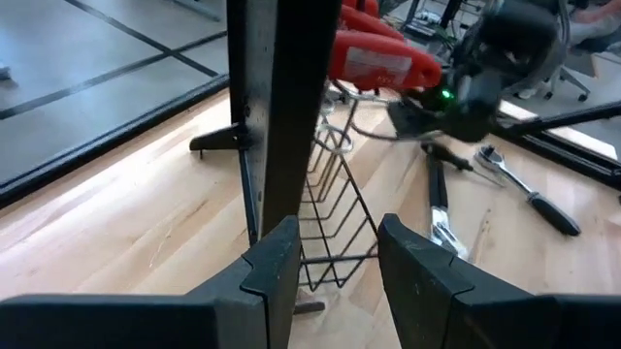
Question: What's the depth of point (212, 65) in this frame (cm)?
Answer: 218 cm.

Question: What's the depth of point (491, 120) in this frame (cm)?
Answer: 37 cm.

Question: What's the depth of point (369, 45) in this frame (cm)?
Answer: 15 cm.

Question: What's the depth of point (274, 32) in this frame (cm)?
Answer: 9 cm.

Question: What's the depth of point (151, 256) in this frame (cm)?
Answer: 34 cm.

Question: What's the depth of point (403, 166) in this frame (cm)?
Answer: 52 cm.

